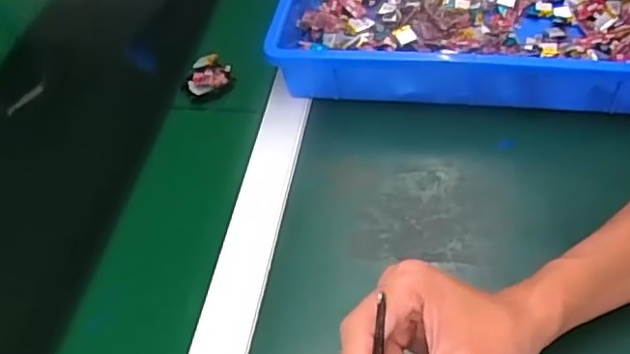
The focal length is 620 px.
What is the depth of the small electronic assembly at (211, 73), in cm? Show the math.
Edges: (186, 78), (231, 78)
Physical span ≈ 4.5 cm
Span in the image = 231 - 186 = 45 px
Distance = focal length × physical span / span in the image = 620 × 4.5 / 45 = 62.0 cm
